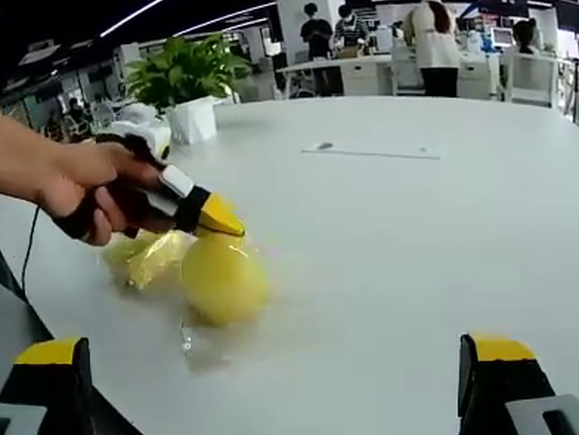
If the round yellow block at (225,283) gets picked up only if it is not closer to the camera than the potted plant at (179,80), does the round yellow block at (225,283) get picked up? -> no
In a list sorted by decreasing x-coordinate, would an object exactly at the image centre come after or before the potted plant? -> before
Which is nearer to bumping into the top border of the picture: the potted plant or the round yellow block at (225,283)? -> the potted plant
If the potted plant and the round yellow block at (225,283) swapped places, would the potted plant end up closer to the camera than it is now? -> yes
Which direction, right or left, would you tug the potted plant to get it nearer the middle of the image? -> right
